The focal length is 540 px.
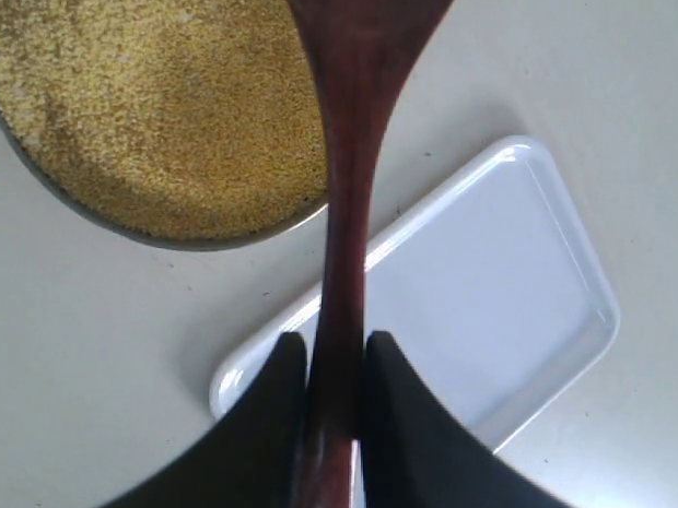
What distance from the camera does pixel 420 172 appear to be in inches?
12.83

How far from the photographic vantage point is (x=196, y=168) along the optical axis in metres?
0.220

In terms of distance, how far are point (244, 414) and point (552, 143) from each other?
0.329 metres

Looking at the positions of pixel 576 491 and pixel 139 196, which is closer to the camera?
pixel 139 196

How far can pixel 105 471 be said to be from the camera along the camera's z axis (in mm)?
305

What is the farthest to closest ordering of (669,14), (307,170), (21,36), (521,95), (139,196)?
1. (669,14)
2. (521,95)
3. (307,170)
4. (139,196)
5. (21,36)

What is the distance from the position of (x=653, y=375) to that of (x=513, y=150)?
25.9cm

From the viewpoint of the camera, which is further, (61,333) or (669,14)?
(669,14)

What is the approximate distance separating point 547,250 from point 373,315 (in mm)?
137

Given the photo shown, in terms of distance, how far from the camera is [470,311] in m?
0.370

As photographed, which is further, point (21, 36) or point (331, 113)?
point (21, 36)

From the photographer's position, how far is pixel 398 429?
0.080 meters

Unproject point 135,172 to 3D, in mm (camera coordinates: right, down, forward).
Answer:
(-78, -32, 207)

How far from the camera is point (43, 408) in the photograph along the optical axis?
28.3cm

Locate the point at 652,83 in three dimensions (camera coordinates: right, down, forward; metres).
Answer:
(0.218, -0.119, 0.374)

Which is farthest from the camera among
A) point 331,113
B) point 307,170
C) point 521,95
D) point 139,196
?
point 521,95

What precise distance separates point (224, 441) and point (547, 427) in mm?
412

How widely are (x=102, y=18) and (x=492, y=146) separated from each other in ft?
0.760

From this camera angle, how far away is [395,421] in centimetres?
8.3

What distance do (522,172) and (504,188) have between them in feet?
0.052

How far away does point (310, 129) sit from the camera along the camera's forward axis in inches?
9.10

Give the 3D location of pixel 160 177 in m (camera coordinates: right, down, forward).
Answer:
(-0.070, -0.030, 0.212)

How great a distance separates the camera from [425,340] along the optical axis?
1.188 ft
